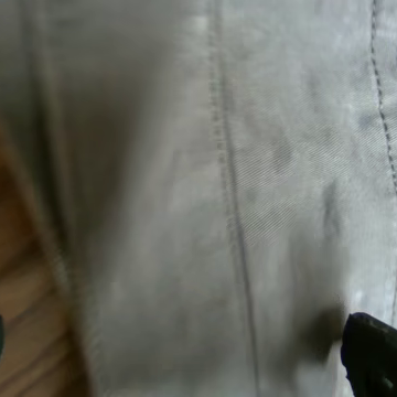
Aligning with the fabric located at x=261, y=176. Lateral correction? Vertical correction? 2.6cm to the right / 3.3cm up
